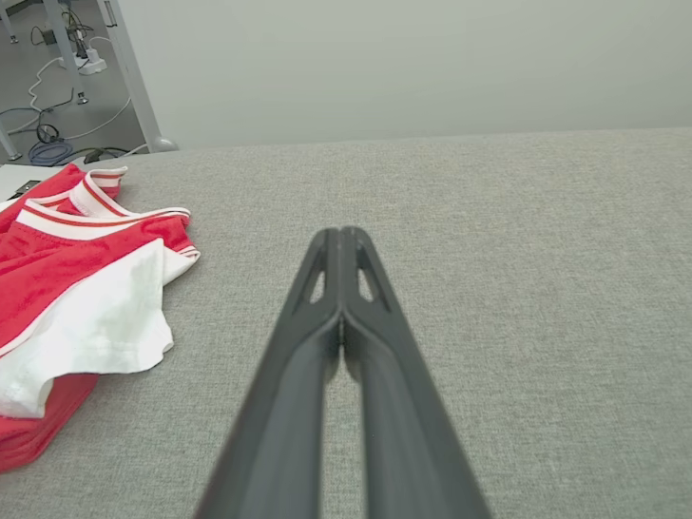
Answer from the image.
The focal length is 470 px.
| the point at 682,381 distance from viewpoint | 24.4cm |
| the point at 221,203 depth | 37.4cm |
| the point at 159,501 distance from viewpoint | 21.7cm |
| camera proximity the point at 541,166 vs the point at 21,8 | the point at 541,166 |
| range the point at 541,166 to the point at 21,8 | 298.3cm |
